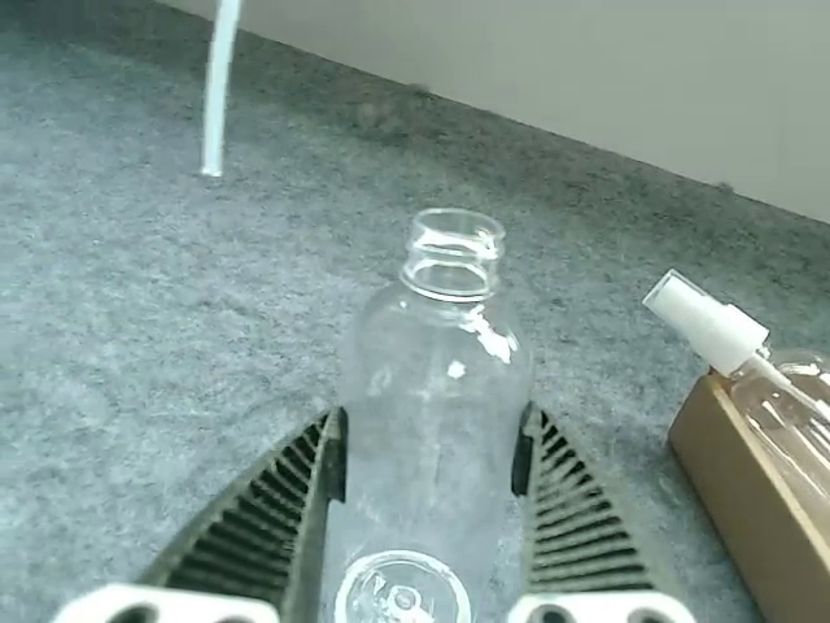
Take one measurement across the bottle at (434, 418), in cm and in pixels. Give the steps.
True size ≈ 3.8 cm
Edges: (347, 410), (518, 427)
Apparent size = sqrt((518 - 347)^2 + (427 - 410)^2) = 172 px
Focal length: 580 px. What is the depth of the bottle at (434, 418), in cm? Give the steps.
Distance from the camera = focal length * true size / apparent size = 580 * 3.8 / 172 = 12.8 cm
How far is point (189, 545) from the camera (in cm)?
8.6
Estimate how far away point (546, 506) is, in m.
0.10
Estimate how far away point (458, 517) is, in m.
0.14
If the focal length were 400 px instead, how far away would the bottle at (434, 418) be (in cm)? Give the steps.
Distance from the camera = focal length * true size / apparent size = 400 * 3.8 / 172 = 8.8 cm
